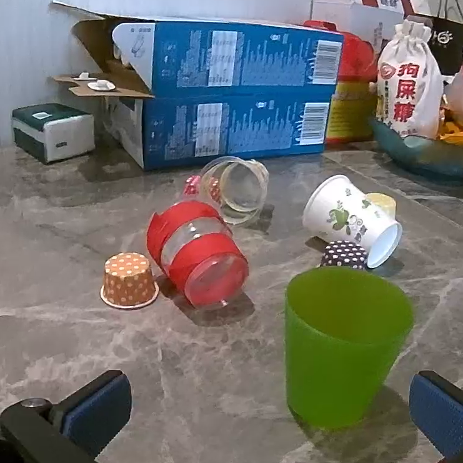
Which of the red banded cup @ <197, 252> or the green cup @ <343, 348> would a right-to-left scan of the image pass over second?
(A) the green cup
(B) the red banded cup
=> (B)
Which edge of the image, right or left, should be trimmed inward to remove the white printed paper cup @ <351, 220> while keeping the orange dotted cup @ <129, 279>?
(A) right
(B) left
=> (A)
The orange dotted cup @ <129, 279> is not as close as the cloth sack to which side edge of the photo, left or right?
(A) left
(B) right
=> (B)
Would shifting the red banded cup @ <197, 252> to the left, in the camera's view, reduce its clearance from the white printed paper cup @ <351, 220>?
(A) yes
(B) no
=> (B)
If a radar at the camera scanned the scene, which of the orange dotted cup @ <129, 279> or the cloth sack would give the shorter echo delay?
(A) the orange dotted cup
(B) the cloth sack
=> (A)
